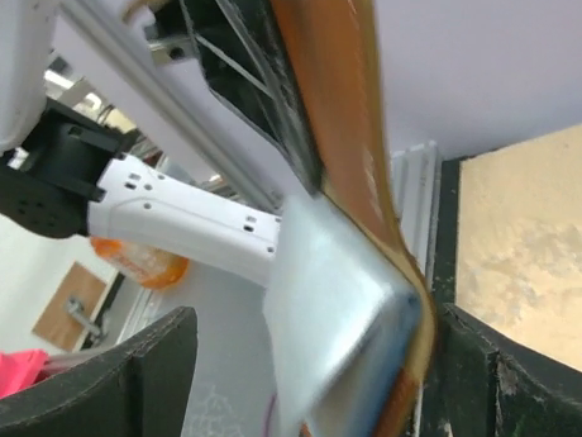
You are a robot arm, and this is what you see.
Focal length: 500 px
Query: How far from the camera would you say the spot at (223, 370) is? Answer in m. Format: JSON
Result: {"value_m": 0.665}
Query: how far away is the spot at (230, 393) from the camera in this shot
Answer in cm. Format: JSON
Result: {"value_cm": 62.6}
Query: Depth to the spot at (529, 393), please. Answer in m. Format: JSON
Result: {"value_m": 0.078}
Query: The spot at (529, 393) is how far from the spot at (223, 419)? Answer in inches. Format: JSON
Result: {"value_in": 23.0}
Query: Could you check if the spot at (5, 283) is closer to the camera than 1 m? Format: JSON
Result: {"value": false}
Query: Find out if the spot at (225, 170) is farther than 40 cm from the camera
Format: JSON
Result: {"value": true}
